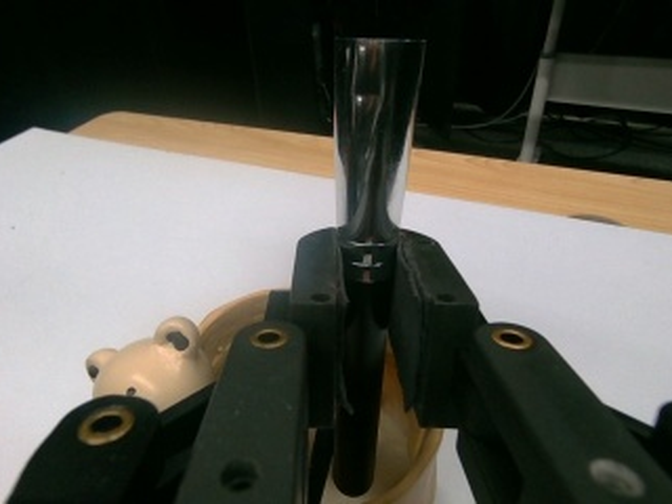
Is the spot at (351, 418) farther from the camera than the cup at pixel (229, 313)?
no
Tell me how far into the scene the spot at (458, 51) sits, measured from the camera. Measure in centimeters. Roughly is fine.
146 cm
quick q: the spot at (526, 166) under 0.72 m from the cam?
yes
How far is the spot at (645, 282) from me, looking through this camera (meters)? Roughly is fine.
0.24 m
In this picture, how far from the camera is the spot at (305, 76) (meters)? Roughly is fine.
1.50 m
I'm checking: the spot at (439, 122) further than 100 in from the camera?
no
